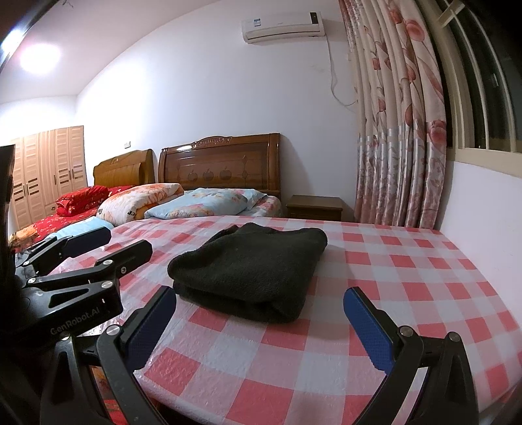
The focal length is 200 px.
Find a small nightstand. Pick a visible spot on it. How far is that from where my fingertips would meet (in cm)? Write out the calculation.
Where the fingertips would meet: pixel (262, 283), depth ≈ 12.9 cm
Small nightstand: pixel (301, 205), depth ≈ 159.8 cm
Ahead = object depth - fingertip depth = 159.8 - 12.9 = 146.9 cm
Right of the fingertips ≈ 33.0 cm
Down from the fingertips ≈ -21.4 cm
Straight-line distance = sqrt(ahead^2 + right^2 + down^2) = sqrt(146.9^2 + 33.0^2 + (-21.4)^2) = 152.1 cm
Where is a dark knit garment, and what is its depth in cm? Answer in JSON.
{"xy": [253, 272], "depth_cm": 24.2}
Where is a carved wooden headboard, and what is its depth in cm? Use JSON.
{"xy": [216, 161], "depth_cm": 193.4}
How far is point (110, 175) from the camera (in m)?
2.43
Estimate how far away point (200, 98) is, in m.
1.79
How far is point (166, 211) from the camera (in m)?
1.10
